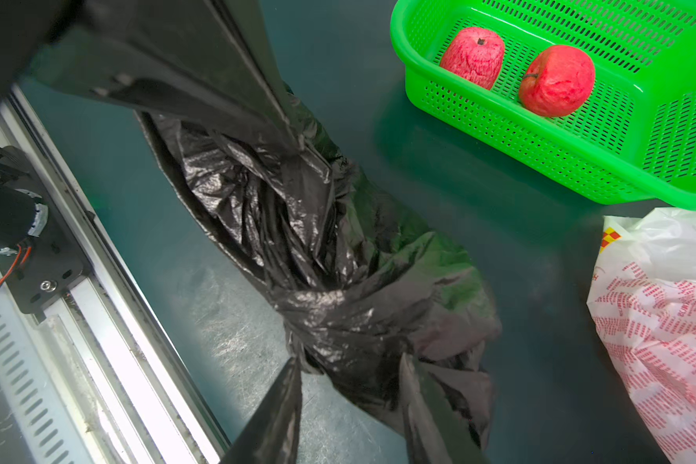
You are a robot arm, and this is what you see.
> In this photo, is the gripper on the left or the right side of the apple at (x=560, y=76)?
left
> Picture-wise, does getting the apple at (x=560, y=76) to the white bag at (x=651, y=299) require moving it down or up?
down
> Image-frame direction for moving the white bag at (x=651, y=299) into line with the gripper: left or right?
left
